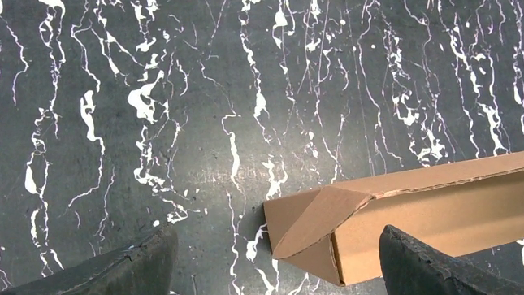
### What is the forward (approach-axis) distance from the jaw tips to the cardboard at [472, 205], in mm?
That'd be 57 millimeters.

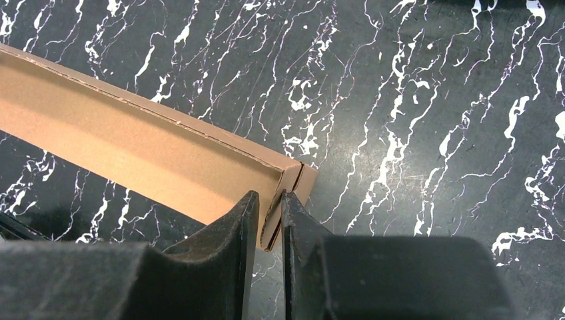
### What is the forward (approach-axis) distance from the jaw tips to the cardboard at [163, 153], in mm?
That'd be 45 millimeters.

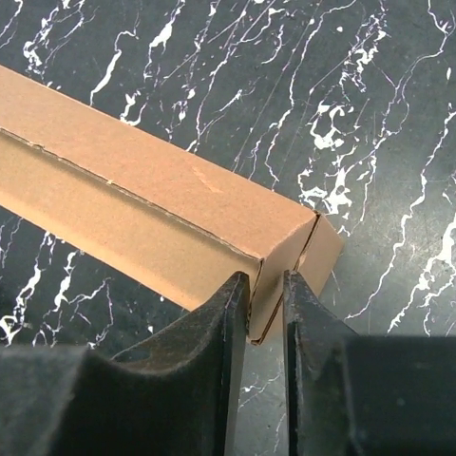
### What is the forward (approach-axis) distance from the jaw tips to the cardboard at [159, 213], in mm?
That'd be 36 millimeters.

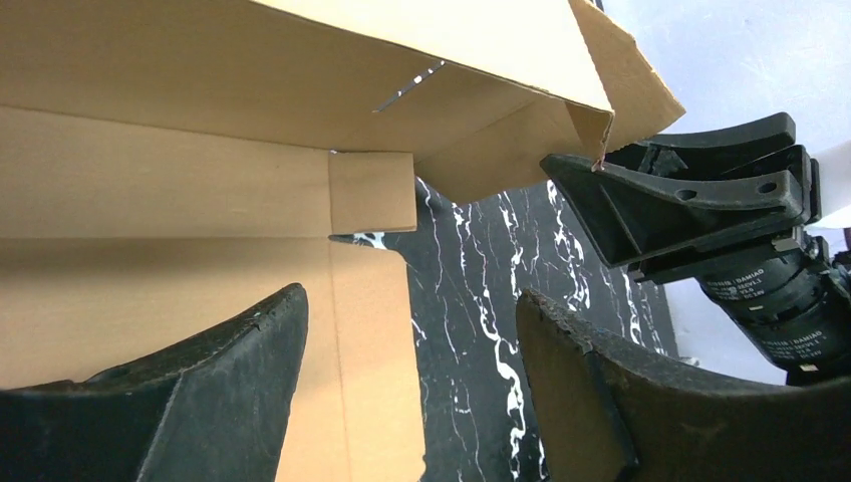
### What is the forward (approach-axis) distance from the jaw tips to the box at [226, 126], in mm?
That'd be 120 millimeters.

